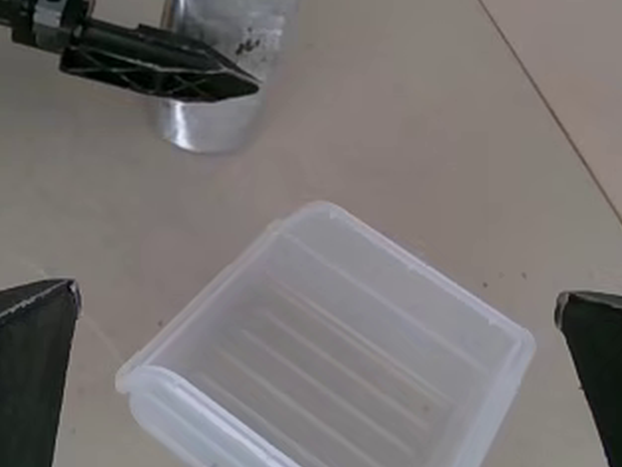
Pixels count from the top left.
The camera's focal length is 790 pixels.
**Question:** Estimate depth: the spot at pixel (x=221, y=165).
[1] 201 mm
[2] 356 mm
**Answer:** [2] 356 mm

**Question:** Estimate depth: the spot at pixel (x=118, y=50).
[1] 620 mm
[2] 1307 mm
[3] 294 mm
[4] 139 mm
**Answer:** [3] 294 mm

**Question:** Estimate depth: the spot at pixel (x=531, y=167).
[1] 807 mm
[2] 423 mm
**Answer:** [2] 423 mm

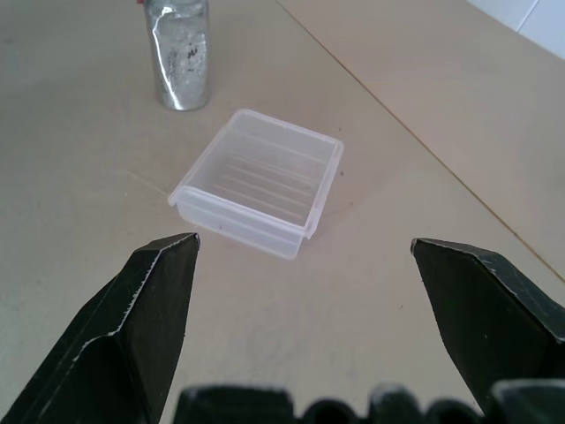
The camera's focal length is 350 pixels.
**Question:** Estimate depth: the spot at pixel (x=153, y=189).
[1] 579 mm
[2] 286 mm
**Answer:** [2] 286 mm

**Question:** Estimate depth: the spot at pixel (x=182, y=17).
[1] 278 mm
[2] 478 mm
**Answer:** [1] 278 mm

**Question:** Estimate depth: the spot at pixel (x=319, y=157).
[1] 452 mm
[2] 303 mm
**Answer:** [2] 303 mm

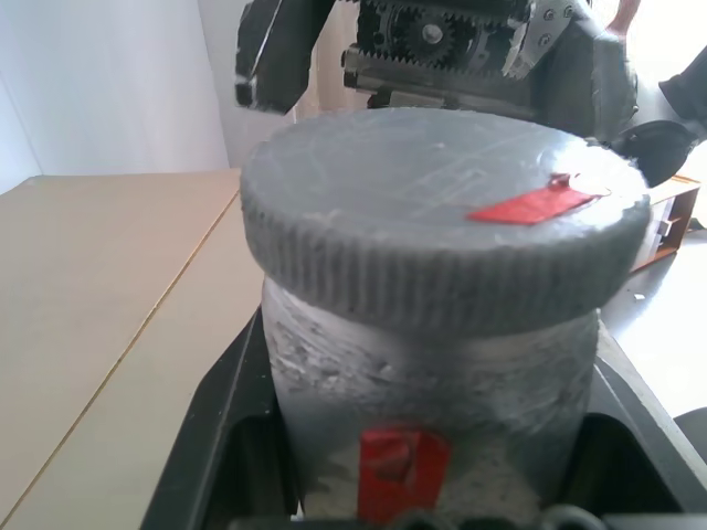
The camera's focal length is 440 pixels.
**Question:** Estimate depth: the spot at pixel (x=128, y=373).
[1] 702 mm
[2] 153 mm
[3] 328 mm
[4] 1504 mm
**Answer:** [3] 328 mm

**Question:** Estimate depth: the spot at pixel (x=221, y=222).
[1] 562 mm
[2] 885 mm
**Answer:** [1] 562 mm

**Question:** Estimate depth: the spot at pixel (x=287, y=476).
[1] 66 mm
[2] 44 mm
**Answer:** [1] 66 mm

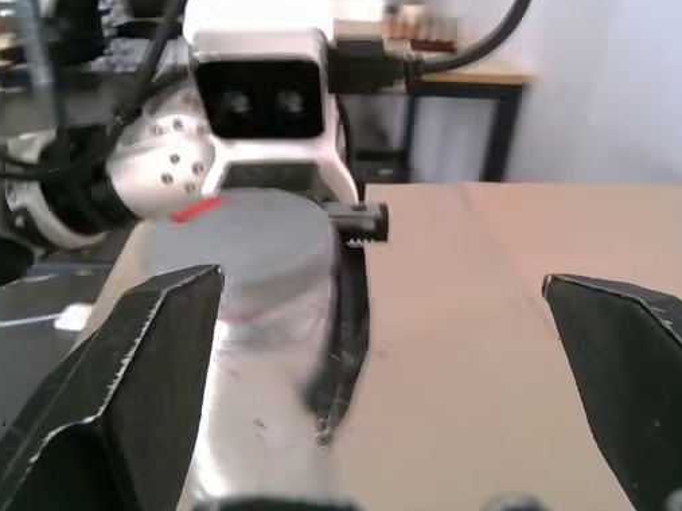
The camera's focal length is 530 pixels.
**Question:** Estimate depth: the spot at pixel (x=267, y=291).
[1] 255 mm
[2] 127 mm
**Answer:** [2] 127 mm

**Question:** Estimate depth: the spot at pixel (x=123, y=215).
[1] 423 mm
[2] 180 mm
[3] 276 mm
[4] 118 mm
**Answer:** [3] 276 mm

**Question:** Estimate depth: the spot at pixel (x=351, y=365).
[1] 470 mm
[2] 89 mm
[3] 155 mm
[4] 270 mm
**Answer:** [3] 155 mm

